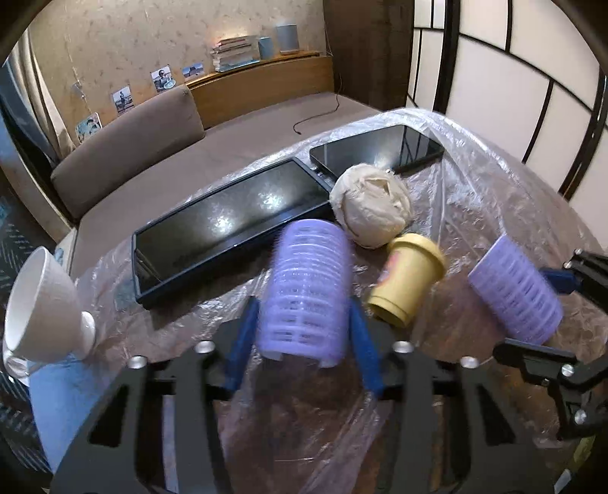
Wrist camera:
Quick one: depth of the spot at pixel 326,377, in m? 0.107 m.
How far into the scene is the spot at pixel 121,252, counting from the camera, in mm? 174 mm.
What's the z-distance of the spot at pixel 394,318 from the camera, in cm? 10.5 cm.
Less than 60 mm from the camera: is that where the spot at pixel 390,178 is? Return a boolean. False
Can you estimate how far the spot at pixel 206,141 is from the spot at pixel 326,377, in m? 1.271 m.
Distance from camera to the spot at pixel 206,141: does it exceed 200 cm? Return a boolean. False
